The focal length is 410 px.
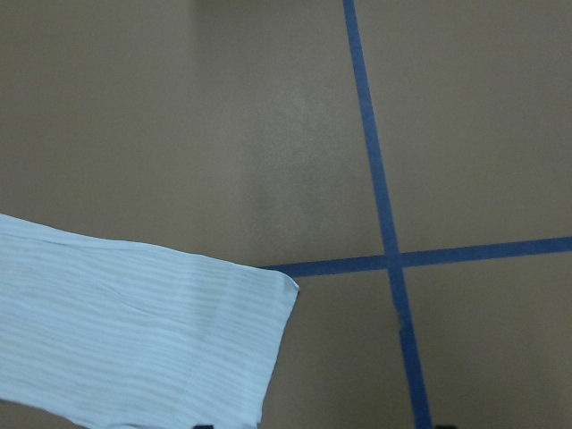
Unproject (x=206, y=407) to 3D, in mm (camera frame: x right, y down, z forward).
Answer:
(-50, 120, 255)

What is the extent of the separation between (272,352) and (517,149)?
229mm

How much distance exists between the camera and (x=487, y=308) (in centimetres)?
26.6

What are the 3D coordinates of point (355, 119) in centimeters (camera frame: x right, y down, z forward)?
(5.4, -7.5, 32.8)

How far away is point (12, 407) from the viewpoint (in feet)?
0.883

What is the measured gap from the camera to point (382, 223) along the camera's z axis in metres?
0.293

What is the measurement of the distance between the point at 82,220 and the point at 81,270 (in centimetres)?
4.1

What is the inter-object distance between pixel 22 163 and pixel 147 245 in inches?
5.43

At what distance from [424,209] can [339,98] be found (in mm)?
114

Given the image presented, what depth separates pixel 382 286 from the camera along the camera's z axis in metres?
0.277

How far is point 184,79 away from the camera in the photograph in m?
0.359

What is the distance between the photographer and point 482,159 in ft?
1.000

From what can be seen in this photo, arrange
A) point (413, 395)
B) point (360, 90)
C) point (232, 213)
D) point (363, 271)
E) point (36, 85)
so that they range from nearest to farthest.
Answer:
point (413, 395)
point (363, 271)
point (232, 213)
point (360, 90)
point (36, 85)

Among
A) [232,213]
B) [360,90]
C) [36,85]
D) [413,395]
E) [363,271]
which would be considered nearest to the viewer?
[413,395]

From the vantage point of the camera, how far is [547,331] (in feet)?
0.845

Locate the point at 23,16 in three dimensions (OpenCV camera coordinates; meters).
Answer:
(-0.260, -0.195, 0.406)

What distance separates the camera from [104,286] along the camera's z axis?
11.56 inches

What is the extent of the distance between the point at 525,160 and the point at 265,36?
237 millimetres

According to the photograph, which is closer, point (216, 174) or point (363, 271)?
point (363, 271)

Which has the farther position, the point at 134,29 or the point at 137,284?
the point at 134,29

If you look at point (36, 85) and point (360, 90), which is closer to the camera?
point (360, 90)

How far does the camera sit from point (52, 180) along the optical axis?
33.2 centimetres
